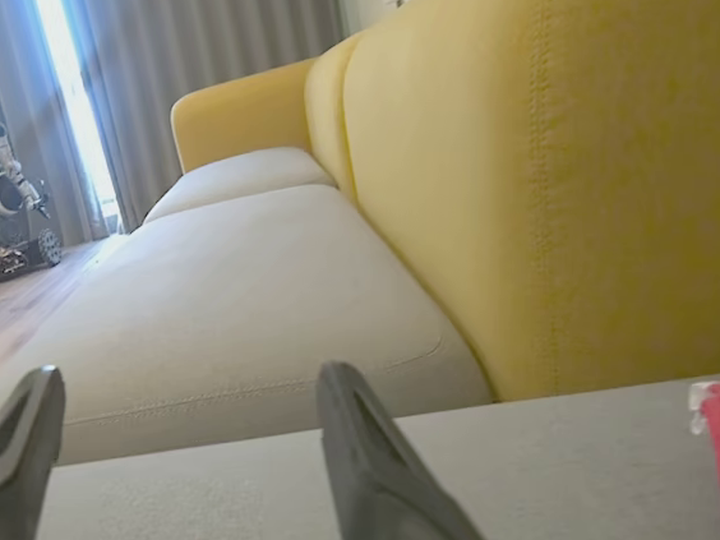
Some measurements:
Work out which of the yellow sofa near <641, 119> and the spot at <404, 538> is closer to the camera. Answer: spot at <404, 538>
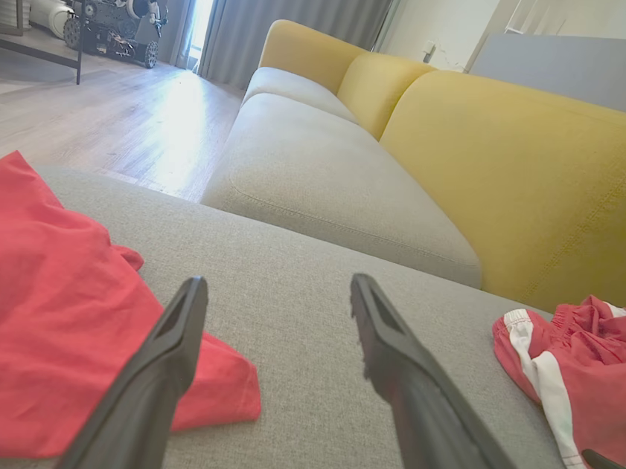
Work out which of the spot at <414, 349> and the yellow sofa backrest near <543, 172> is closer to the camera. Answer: spot at <414, 349>
